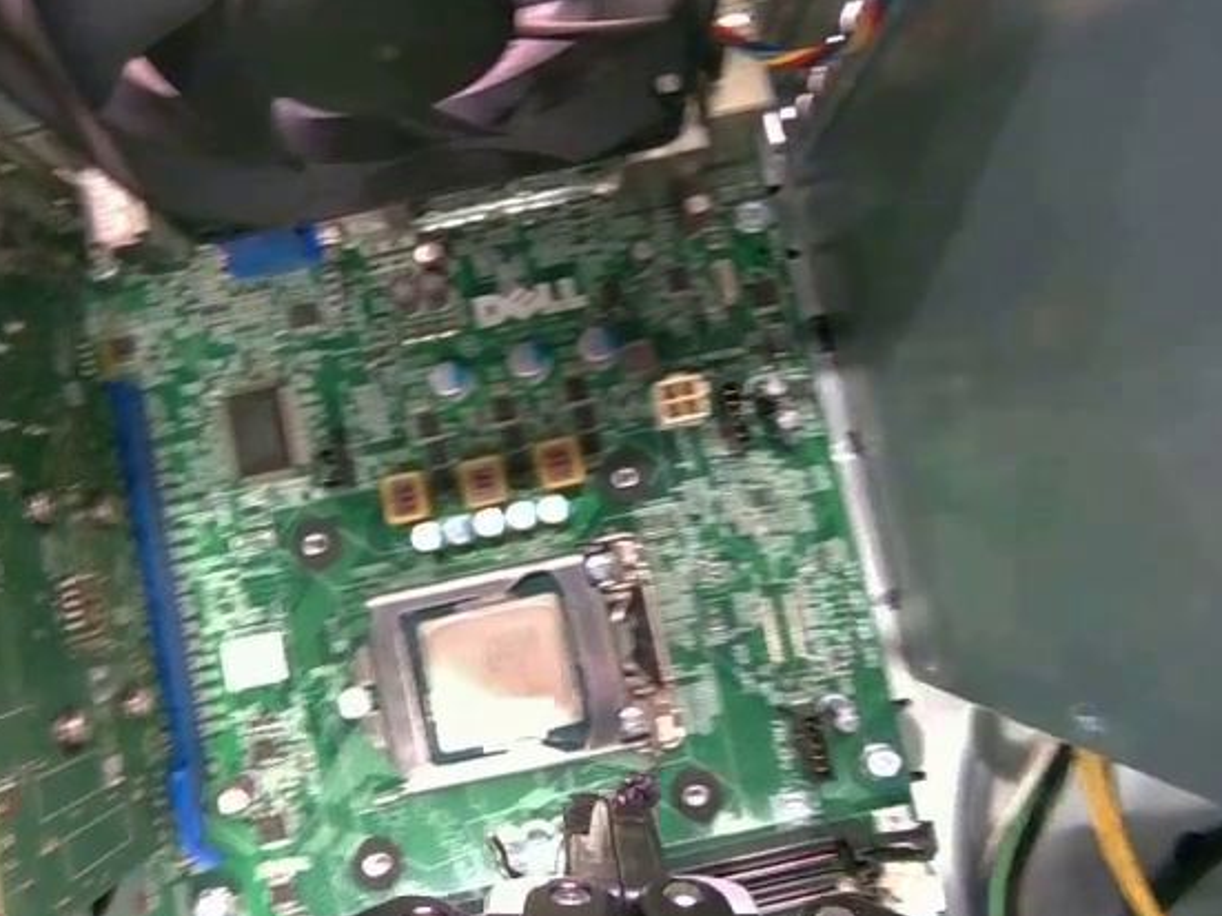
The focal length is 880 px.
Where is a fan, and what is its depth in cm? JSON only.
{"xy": [276, 69], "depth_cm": 11.7}
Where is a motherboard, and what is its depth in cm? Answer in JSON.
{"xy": [364, 551], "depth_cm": 20.8}
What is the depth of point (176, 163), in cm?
14.0
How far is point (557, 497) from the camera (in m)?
0.20
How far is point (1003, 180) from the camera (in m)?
0.13
